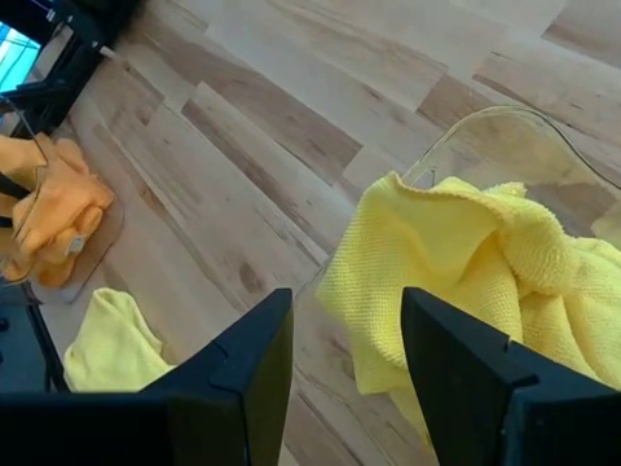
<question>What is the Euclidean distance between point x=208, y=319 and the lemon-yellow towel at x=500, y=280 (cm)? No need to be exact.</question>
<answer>About 28 cm.</answer>
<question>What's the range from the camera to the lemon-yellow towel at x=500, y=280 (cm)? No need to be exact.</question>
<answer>About 18 cm.</answer>
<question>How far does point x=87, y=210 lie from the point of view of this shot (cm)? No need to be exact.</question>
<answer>About 49 cm.</answer>
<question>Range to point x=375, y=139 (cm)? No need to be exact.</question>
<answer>About 35 cm.</answer>
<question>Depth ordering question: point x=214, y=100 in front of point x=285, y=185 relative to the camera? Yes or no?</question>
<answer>No.</answer>
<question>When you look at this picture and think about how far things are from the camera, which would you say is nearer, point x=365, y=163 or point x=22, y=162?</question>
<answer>Point x=365, y=163.</answer>
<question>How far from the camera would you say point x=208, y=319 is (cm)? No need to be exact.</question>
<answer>About 40 cm.</answer>
